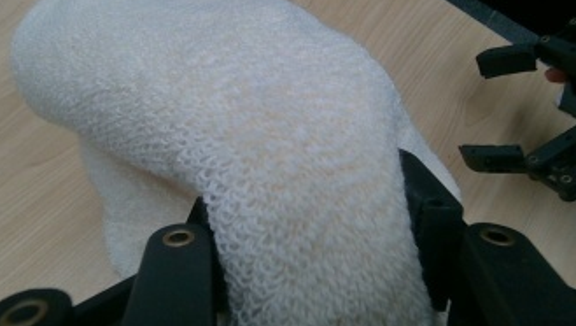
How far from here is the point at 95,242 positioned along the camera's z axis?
0.782 ft

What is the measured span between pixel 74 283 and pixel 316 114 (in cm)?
21.4

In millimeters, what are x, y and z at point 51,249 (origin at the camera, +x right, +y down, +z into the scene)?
(-147, 54, 232)

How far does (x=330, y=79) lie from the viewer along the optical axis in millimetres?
90

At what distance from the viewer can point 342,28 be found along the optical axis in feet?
1.127

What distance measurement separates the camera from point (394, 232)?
7.7 centimetres

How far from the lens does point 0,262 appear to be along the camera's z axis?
224 millimetres

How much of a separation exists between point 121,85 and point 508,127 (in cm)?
33.4

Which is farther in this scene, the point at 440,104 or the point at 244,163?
the point at 440,104

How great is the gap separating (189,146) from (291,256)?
0.032 meters

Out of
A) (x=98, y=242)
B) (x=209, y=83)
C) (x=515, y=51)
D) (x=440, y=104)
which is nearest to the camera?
(x=209, y=83)

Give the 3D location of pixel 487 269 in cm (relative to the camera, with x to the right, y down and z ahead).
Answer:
(3.4, 1.8, 6.5)

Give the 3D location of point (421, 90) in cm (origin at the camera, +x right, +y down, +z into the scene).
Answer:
(11.5, -6.3, 33.1)

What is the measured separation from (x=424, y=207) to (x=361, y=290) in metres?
0.020

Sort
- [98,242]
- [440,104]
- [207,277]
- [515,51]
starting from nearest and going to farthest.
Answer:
[207,277] → [98,242] → [515,51] → [440,104]

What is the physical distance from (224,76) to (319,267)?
0.155ft

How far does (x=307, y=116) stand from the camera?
84 millimetres

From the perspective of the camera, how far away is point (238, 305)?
73 mm

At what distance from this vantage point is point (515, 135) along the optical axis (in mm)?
330

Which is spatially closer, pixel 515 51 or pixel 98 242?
pixel 98 242

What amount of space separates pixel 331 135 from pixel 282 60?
0.023m

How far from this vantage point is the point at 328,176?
79mm

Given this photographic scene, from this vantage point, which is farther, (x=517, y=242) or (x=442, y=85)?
(x=442, y=85)
